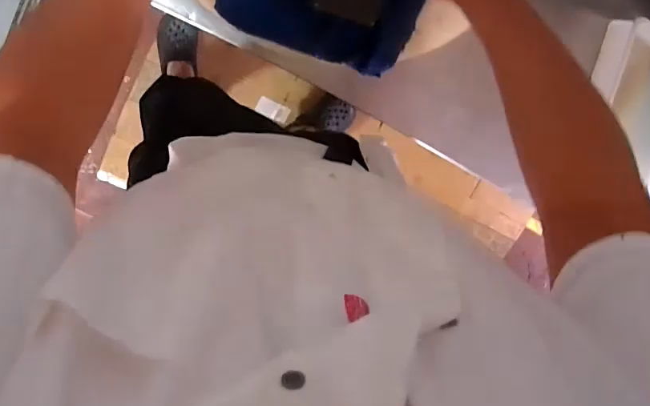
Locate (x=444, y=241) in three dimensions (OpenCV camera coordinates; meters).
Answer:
(0.091, 0.030, 0.366)

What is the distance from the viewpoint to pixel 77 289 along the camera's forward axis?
20.5cm

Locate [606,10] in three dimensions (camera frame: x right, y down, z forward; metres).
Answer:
(0.532, -0.345, 0.755)

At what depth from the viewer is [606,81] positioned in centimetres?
64.5

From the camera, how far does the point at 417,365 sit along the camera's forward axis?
236 millimetres

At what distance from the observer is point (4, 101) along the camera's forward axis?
0.25 metres

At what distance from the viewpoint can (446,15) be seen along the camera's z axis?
0.55 m

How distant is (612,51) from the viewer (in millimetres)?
632

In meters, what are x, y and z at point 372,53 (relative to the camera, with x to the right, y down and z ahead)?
(0.056, -0.171, 0.546)

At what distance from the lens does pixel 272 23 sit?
0.54 metres

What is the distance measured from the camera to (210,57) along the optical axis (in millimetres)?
1309

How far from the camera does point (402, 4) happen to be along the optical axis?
0.53 metres
